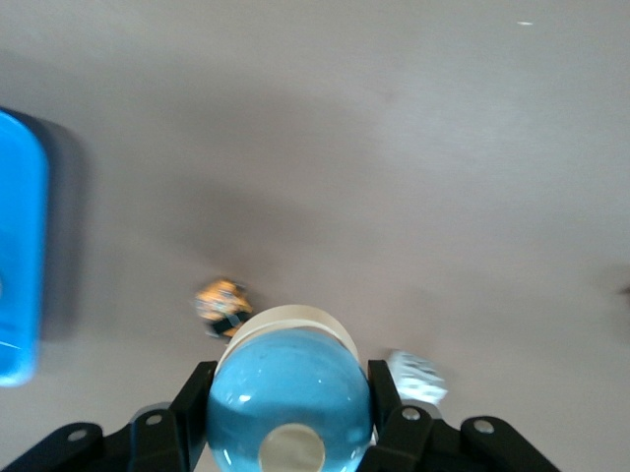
Operator: In this image, is the spot at pixel (202,437) over 20 cm away from the camera? Answer yes or no.
Robot: no
Operator: distance camera the spot at pixel (36,379)
A rough figure will do. Use a full sentence.
Robot: The spot at pixel (36,379) is at a depth of 40 cm.
Operator: Calculate the distance from the spot at pixel (43,148) to the spot at pixel (437,16). A rough figure will do. Use a full sentence.
Robot: distance from the spot at pixel (43,148) to the spot at pixel (437,16) is roughly 34 cm
Operator: What distance separates the spot at pixel (43,148) from the camera? A rough figure will do. Use a full sentence.
Robot: The depth of the spot at pixel (43,148) is 32 cm.
